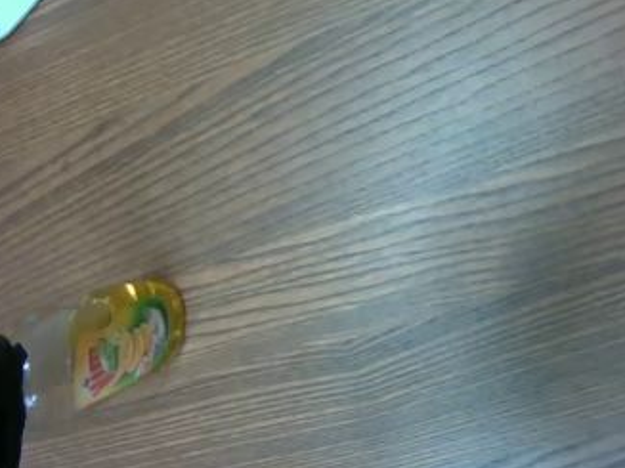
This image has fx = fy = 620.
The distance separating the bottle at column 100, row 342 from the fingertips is 280 millimetres.
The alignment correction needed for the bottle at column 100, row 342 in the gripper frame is 134 millimetres left and 162 millimetres down.
